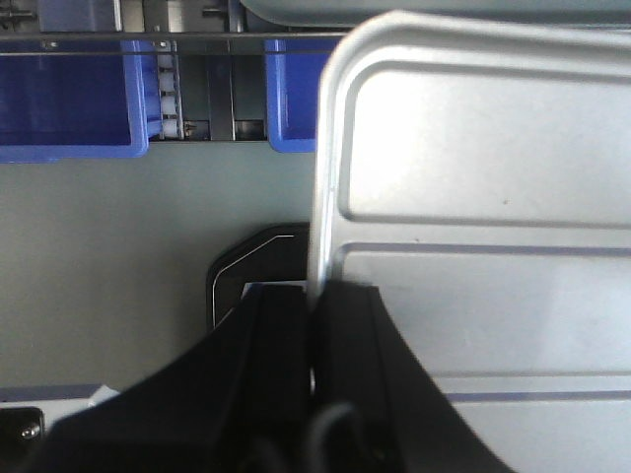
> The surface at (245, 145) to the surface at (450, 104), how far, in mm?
871
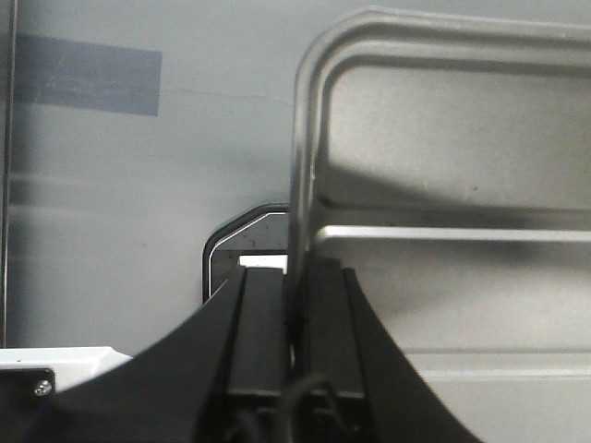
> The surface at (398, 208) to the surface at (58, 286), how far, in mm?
1023
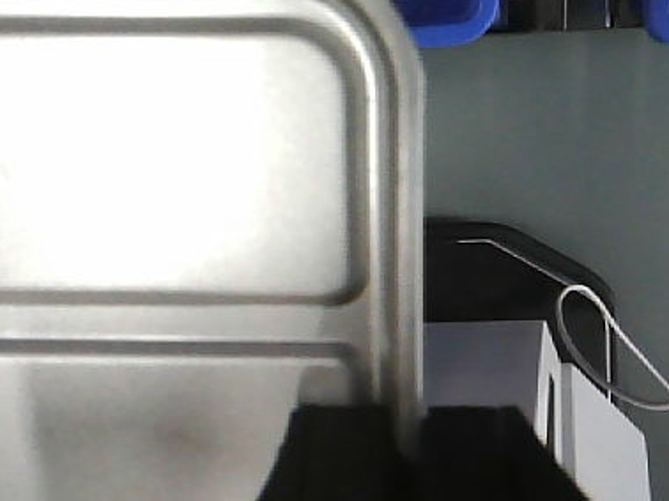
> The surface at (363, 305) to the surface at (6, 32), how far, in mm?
69
